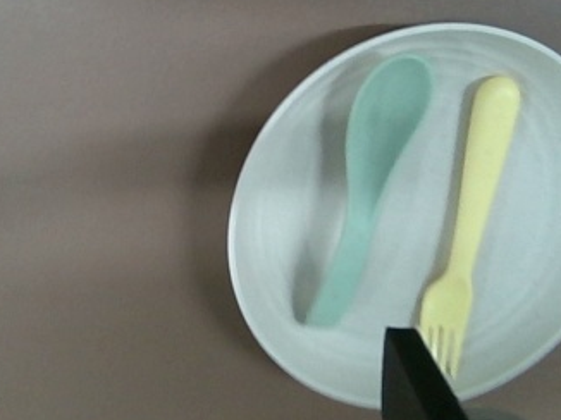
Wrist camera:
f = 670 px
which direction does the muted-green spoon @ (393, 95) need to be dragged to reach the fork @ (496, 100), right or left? Right.
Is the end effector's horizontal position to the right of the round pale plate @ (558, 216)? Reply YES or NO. NO.
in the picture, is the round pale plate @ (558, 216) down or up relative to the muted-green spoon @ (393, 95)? Down.
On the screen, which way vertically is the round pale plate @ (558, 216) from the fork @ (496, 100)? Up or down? Down.
